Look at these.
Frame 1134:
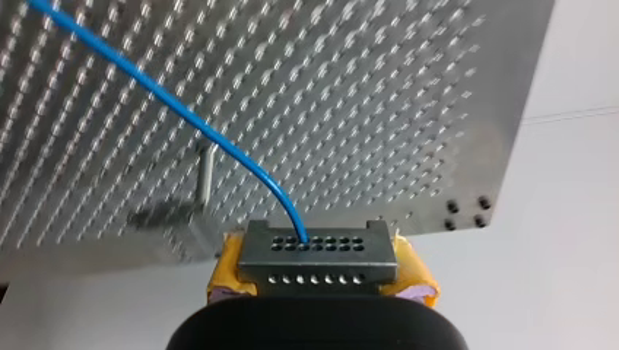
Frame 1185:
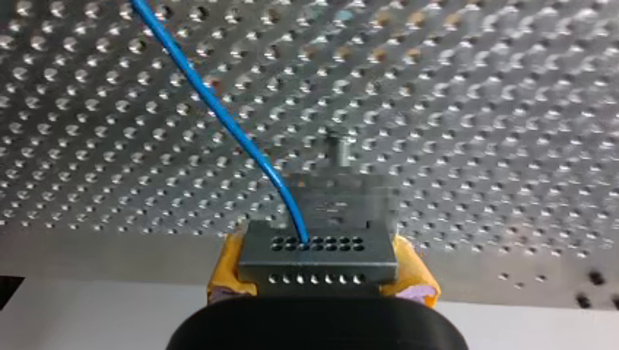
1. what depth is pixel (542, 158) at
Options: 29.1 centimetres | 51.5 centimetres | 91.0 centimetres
29.1 centimetres
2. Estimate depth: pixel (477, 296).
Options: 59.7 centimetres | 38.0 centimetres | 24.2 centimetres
38.0 centimetres
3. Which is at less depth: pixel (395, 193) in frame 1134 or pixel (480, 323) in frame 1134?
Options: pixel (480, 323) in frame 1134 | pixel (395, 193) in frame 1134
pixel (395, 193) in frame 1134
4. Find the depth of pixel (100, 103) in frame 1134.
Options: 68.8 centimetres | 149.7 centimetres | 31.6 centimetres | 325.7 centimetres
31.6 centimetres
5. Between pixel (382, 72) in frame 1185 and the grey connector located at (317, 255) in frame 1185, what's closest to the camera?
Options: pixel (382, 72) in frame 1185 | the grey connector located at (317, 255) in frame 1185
the grey connector located at (317, 255) in frame 1185
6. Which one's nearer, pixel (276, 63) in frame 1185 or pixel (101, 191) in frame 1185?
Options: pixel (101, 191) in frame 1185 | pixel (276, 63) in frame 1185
pixel (276, 63) in frame 1185
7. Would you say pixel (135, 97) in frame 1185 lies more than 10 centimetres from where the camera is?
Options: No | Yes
Yes
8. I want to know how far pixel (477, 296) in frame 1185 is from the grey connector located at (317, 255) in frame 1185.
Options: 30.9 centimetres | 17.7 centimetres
30.9 centimetres
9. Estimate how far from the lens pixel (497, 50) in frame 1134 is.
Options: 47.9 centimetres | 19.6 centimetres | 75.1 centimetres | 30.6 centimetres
30.6 centimetres
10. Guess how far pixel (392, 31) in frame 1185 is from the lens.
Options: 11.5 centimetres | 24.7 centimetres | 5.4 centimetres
24.7 centimetres
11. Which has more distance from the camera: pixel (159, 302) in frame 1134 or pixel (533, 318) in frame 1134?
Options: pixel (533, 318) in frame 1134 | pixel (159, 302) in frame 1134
pixel (533, 318) in frame 1134
